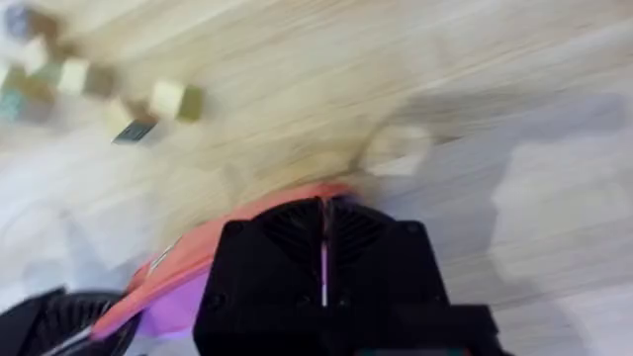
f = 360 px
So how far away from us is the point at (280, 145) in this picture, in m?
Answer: Looks like 0.33 m.
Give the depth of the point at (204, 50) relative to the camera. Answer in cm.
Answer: That's 35 cm.
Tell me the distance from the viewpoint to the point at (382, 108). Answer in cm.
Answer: Looks like 31 cm.
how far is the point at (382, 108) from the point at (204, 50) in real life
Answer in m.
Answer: Straight line: 0.18 m.
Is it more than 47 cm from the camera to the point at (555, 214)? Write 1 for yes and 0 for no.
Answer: 0
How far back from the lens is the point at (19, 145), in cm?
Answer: That's 41 cm.
